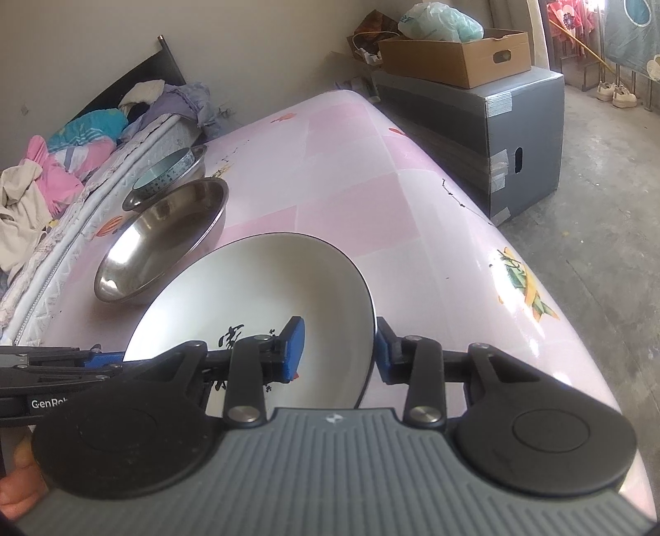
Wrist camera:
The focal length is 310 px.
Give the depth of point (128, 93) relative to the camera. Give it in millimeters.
Depth: 1456 millimeters.
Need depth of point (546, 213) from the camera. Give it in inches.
Depth: 31.2 inches.
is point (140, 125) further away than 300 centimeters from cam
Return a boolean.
False
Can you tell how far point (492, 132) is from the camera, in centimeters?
Roughly 61.9 centimeters from the viewpoint.
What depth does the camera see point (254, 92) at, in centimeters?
That's 173.0 centimeters.
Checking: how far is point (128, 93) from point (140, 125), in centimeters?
Best guess: 44.2 centimeters.
